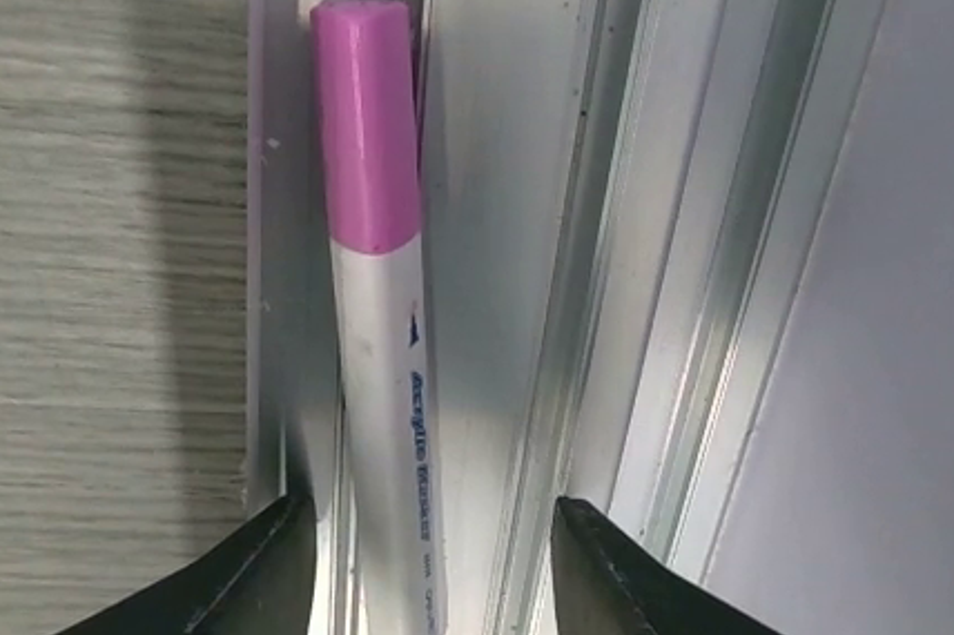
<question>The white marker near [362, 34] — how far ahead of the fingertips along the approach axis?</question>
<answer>19 mm</answer>
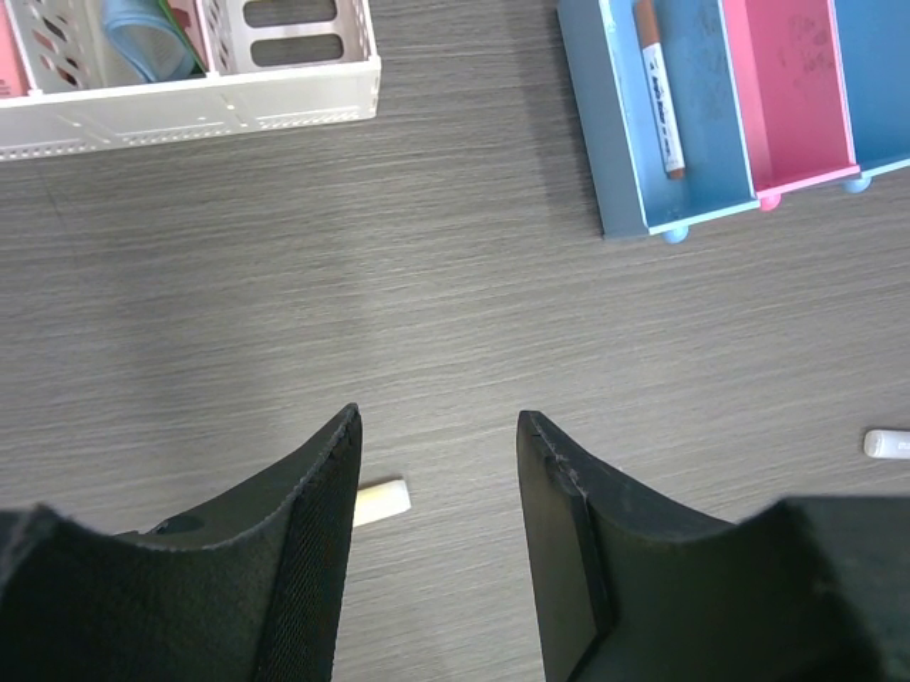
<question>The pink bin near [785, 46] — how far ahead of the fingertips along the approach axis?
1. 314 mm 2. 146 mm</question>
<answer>1.</answer>
